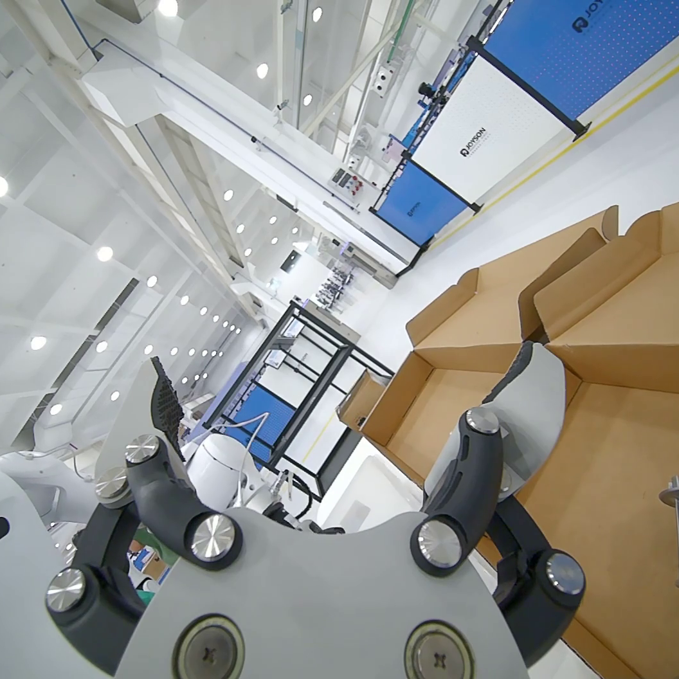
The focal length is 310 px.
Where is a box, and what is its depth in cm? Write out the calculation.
Pixel: (370, 385)
Opposite edges: (345, 423), (376, 375)
Size in the image = sqrt((376 - 345)**2 + (423 - 375)**2) = 57 px
Physical size ~ 29.1 cm
Depth = focal length * physical size / size in the image = 310 * 29.1 / 57 = 158.3 cm
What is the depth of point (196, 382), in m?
5.236
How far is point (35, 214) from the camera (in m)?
2.538
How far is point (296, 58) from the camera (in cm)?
361.6
